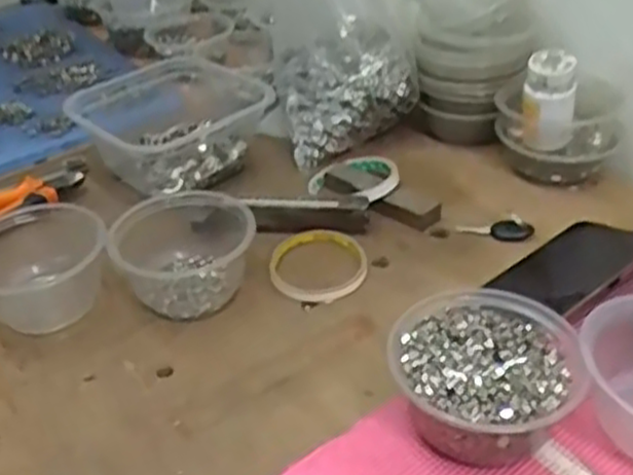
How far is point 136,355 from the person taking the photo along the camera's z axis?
56.7 centimetres

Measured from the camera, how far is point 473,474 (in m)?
0.464

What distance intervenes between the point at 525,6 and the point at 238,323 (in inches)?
16.34

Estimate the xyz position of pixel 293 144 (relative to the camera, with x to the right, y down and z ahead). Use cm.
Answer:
(-2.5, -9.9, 80.6)

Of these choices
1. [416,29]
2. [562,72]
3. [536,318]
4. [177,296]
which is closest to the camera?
[536,318]

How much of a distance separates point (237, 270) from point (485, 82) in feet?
1.098

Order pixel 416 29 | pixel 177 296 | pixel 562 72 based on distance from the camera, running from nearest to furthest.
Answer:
pixel 177 296 → pixel 562 72 → pixel 416 29

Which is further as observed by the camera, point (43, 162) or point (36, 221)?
point (43, 162)

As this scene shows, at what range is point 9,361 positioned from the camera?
1.880 feet

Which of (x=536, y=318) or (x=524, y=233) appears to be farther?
(x=524, y=233)

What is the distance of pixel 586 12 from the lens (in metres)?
0.733

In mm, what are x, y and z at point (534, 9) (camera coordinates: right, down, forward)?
(210, -219, 742)

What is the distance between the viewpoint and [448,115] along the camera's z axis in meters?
0.795

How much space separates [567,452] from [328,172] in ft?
1.233

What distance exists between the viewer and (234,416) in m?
0.521

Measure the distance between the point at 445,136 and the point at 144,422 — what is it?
17.99 inches

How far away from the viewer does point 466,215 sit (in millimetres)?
710

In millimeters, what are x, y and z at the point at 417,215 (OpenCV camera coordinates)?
(92, -20, 697)

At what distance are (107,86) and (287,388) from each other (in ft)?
1.366

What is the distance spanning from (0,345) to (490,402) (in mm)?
379

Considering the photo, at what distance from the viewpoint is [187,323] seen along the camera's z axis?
1.960 feet

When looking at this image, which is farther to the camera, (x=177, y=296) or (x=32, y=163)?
(x=32, y=163)

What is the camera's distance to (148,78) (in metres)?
0.842
